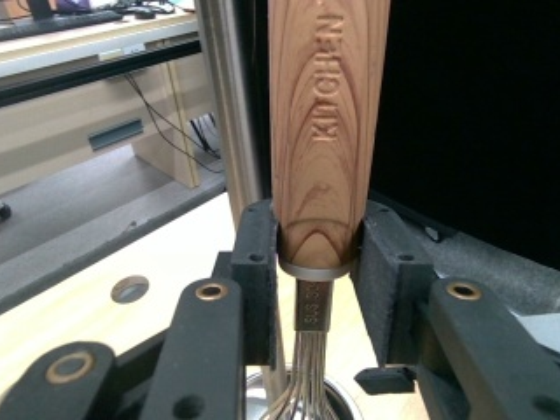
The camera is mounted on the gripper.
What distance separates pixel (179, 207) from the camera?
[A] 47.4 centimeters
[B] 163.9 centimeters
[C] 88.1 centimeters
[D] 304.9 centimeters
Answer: [B] 163.9 centimeters
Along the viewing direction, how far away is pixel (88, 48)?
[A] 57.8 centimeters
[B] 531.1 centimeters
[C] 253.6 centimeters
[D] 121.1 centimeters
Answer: [D] 121.1 centimeters
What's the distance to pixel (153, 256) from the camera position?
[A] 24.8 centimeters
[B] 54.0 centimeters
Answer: [B] 54.0 centimeters
